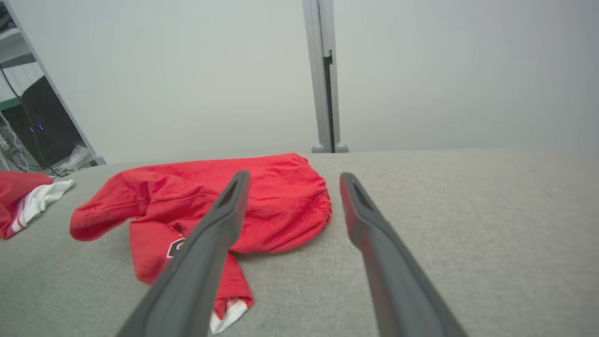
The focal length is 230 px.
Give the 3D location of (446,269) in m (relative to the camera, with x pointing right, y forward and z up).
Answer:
(0.122, 0.184, -0.086)

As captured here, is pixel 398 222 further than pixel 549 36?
No

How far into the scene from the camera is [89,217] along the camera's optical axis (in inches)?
8.27

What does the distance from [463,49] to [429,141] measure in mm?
228

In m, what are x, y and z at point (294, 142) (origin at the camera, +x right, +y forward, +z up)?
(-0.014, 0.717, 0.073)

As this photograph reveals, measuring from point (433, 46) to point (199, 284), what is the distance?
0.631 metres

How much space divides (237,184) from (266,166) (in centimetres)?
17.4

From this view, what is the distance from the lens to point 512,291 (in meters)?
0.162

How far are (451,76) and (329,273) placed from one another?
0.558 m

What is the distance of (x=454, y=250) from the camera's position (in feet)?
0.650

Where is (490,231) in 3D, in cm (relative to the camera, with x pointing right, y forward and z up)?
(18.1, 20.9, -6.3)

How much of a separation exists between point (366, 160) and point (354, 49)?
32.8 centimetres

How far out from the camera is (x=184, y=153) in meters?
0.841

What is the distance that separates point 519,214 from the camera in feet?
0.727

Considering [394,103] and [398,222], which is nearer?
[398,222]

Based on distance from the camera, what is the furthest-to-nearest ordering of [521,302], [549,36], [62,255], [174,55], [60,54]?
[60,54] > [174,55] > [549,36] > [62,255] > [521,302]

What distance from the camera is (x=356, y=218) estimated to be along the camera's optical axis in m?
0.081

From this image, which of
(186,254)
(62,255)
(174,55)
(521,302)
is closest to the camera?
(186,254)

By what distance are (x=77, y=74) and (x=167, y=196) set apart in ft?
2.985

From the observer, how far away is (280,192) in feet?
0.758

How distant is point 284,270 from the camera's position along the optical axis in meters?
0.203

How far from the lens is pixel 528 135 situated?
1.797ft
